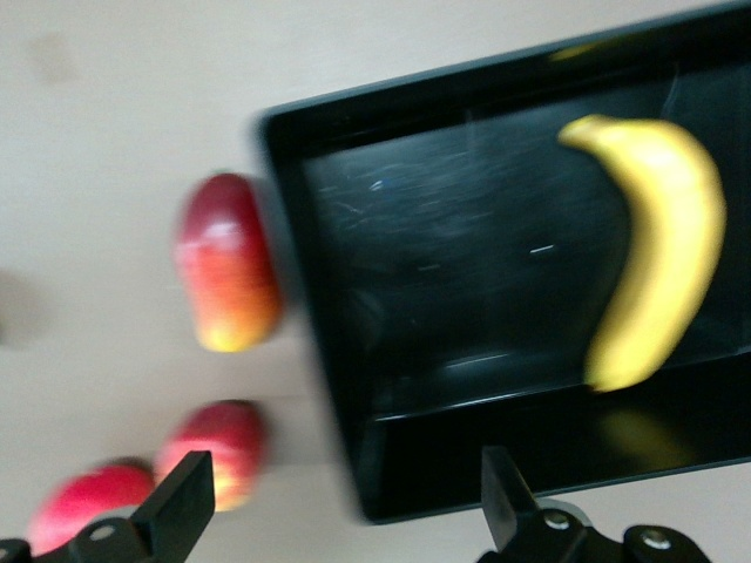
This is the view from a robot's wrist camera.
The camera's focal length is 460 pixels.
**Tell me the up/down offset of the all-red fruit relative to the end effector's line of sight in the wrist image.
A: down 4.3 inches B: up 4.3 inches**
A

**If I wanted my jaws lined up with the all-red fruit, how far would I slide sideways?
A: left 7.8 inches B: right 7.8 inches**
A

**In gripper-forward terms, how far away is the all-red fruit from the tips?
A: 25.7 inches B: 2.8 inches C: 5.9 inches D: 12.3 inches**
C

